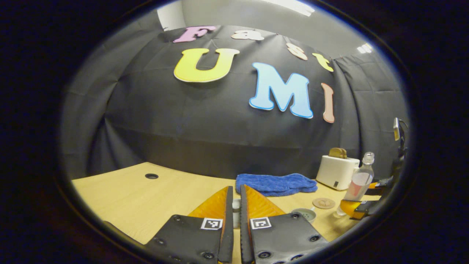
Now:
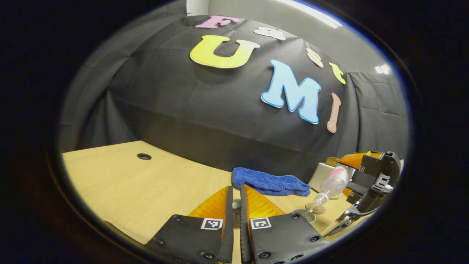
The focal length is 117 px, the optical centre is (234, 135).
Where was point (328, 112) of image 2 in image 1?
[322, 103]
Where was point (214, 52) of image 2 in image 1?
[197, 67]
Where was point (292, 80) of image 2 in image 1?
[278, 80]
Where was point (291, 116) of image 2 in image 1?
[284, 115]
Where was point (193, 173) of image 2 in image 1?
[199, 185]
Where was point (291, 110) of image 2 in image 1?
[283, 109]
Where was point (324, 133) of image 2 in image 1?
[322, 125]
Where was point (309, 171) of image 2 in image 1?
[314, 165]
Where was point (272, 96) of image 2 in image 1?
[260, 100]
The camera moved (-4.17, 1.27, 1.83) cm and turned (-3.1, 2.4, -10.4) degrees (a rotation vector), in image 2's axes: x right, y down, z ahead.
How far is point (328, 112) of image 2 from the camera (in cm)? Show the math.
Match in image 1: (322, 103)
Lens distortion: too large to triangulate
Depth ≈ 56.4 cm
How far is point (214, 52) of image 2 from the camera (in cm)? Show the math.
Match in image 1: (197, 67)
Lens distortion: too large to triangulate
Depth ≈ 45.6 cm
